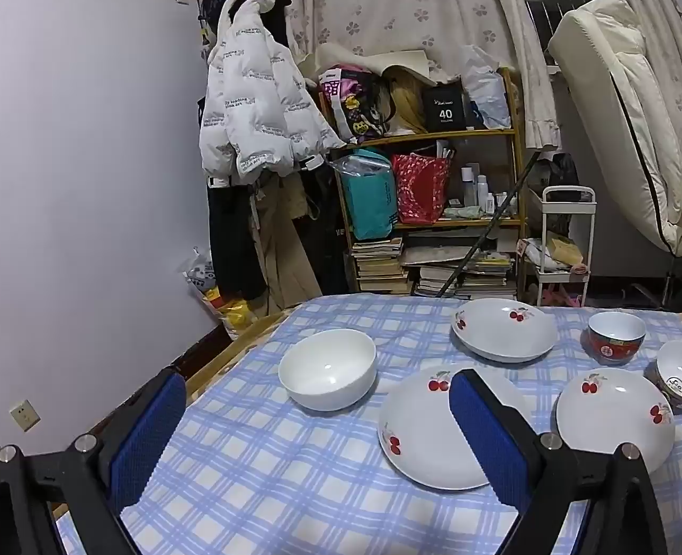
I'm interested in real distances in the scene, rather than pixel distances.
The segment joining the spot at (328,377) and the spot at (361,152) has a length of 88.9 cm.
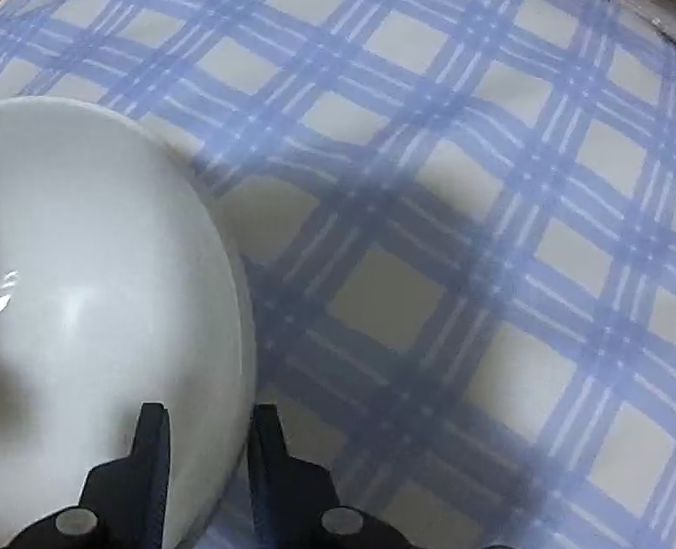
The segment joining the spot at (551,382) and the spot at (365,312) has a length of 6.5 cm.
